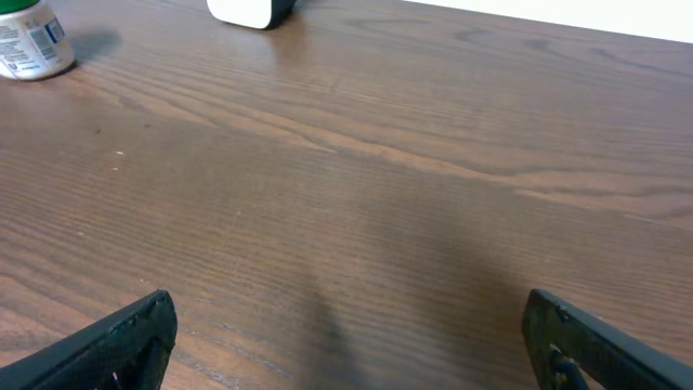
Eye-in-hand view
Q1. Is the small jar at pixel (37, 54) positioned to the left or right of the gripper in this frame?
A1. left

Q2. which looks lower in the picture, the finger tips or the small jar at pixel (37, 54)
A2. the finger tips

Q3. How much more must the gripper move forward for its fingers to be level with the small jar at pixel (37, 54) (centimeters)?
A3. approximately 28.0cm

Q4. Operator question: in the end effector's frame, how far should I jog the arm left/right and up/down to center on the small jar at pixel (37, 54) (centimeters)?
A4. left 29.1cm, up 5.4cm

